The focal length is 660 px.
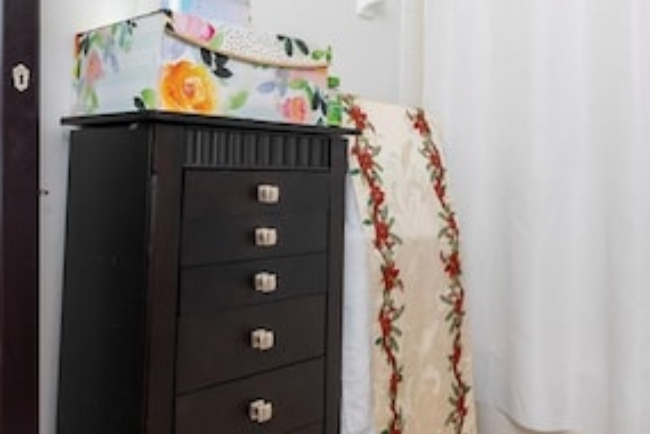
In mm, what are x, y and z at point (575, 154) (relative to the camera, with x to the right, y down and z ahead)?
(712, -177, 1796)

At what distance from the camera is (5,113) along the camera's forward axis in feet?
4.15

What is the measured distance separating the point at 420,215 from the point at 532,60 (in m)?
0.57

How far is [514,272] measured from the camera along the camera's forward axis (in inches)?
76.7

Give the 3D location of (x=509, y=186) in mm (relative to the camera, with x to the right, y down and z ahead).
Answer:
(562, -95, 1954)

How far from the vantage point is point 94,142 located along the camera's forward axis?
1382 mm

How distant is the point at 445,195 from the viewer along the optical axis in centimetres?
195

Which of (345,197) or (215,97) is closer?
(215,97)

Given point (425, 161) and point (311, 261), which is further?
point (425, 161)

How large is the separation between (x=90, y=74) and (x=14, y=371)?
23.1 inches

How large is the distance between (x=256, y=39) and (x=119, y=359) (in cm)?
68

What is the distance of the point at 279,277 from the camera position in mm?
1468

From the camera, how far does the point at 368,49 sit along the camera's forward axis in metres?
2.14

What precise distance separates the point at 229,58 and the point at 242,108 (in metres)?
0.11

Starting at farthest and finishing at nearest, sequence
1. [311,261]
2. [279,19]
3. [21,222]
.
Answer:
1. [279,19]
2. [311,261]
3. [21,222]

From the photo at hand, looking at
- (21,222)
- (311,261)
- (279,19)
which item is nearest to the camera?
(21,222)

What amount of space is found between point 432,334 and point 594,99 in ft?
2.59

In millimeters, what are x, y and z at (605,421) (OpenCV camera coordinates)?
(766, 547, 1800)

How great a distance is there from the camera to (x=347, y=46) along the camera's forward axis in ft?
6.77

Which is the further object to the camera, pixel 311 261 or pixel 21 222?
pixel 311 261

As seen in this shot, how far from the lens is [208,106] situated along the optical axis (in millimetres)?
1335

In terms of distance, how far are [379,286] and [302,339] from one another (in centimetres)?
28

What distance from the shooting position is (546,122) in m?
1.84
